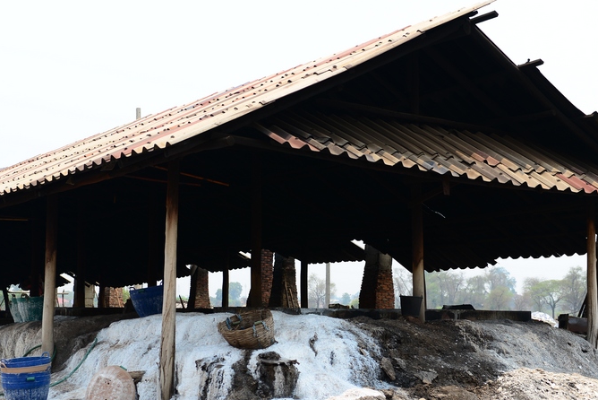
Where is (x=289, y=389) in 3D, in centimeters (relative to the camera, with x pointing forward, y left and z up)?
(684, 11, -211)

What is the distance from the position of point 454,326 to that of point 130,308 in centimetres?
661

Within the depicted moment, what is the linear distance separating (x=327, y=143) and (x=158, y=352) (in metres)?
3.62

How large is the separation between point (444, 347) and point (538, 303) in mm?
78513

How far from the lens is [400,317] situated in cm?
947

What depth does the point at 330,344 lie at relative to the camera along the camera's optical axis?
7.42 meters

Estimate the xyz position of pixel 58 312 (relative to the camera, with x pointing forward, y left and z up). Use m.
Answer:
(14.48, 5.73, -2.67)

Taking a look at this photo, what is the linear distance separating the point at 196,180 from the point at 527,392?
5.36m

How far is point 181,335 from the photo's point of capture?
840 centimetres

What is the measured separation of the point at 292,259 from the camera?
16458 millimetres

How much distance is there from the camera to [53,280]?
9.75 metres

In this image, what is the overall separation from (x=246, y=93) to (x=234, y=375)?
4437 millimetres

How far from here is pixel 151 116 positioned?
14.6m

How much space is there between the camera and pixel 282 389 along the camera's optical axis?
6.85 m

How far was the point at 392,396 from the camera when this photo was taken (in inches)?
267

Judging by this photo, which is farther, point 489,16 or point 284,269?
point 284,269

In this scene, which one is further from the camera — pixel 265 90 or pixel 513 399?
pixel 265 90

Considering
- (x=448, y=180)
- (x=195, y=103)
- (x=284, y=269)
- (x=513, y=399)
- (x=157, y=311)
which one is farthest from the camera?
(x=284, y=269)

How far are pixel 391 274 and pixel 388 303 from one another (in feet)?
2.24

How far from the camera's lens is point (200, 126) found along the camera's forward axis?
22.7 feet

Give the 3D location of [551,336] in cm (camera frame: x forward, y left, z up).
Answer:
(980, -390, -212)

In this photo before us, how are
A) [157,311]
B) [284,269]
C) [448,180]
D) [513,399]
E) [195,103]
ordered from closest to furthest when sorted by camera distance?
[513,399] < [448,180] < [157,311] < [195,103] < [284,269]

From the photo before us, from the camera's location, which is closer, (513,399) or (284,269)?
(513,399)
